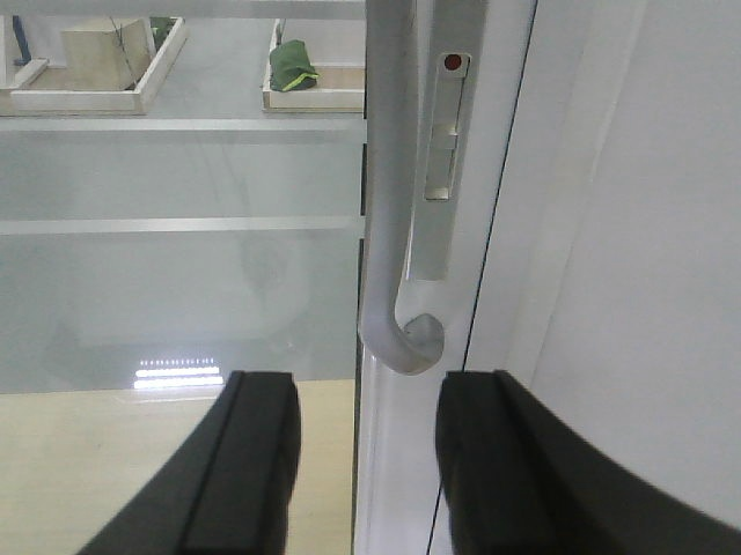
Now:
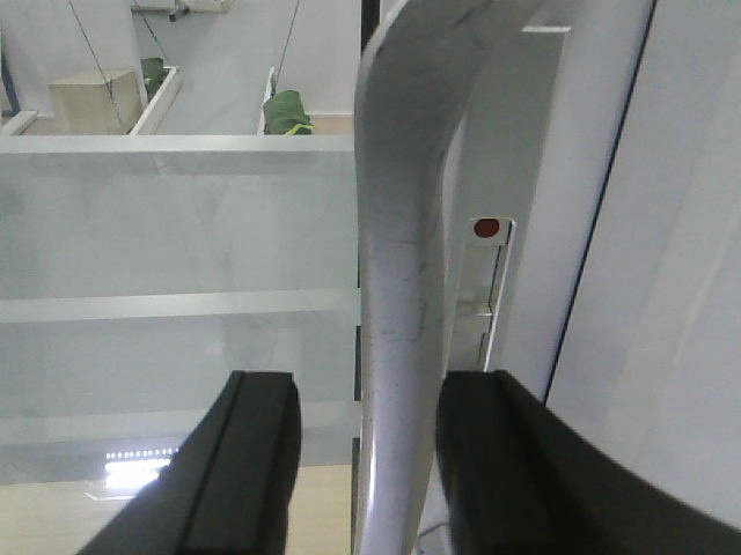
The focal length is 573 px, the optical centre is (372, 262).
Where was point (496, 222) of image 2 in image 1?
[459, 57]
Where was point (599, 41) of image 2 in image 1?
out of view
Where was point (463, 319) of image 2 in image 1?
[437, 137]
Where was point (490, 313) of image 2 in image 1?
[455, 134]
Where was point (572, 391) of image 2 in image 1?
[519, 214]
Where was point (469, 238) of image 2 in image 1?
[441, 71]
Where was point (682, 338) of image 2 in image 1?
[595, 162]
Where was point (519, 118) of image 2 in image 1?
out of view
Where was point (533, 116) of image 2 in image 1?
out of view
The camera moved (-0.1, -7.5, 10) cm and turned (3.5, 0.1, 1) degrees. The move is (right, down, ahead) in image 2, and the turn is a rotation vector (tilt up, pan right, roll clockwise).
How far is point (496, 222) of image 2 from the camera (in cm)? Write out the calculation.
In image 1: (459, 57)
Lens distortion: small
Corrected for the turn = (459, 57) rotated by (-3.5, -0.1, -1) degrees = (453, 94)
Disparity in y = 94 - 222 = -128 px
Pixels from centre = 94 - 262 = -168 px
Depth = (focal length * move down - pixels from centre * move ahead) / disparity = (573 * (-7.5) - (-168) * 10) / (-128) = (-4297.5 - (-1680)) / (-128) = -2617.5 / (-128) = 20.4 cm
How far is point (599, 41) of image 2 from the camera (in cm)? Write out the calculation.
In image 1: out of view, so can't triangulate
Estimated depth ~ 20.3 cm
